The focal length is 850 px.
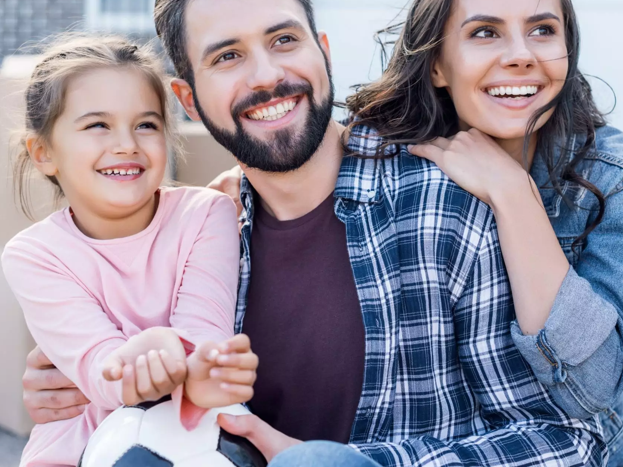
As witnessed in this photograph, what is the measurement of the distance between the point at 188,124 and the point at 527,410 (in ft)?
8.46

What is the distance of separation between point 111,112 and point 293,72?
449 mm

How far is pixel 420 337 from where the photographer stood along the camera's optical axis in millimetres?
1845

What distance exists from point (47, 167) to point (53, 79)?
230 mm

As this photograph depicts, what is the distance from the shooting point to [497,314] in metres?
1.80

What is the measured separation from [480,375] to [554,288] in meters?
0.26

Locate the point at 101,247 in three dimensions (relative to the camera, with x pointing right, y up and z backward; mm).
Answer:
(-491, -32, -1980)

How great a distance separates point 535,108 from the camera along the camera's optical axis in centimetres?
196

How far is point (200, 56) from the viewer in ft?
6.61

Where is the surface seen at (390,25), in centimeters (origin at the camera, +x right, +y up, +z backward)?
(22, 58, -235)

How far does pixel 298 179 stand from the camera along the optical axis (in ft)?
6.65

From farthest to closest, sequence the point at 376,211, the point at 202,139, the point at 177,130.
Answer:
1. the point at 202,139
2. the point at 177,130
3. the point at 376,211

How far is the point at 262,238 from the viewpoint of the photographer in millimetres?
2072

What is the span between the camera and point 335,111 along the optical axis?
310cm

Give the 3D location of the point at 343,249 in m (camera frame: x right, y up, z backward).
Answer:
(0.07, -0.04, -1.97)

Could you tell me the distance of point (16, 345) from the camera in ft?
11.9

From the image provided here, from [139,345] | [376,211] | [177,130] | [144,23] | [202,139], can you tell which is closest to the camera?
[139,345]

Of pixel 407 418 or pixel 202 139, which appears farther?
pixel 202 139

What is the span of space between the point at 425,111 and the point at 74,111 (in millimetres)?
856

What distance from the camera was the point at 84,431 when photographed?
6.32 ft

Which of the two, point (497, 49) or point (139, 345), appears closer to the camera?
point (139, 345)

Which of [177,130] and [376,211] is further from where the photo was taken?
[177,130]

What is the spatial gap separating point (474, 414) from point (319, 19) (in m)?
6.11
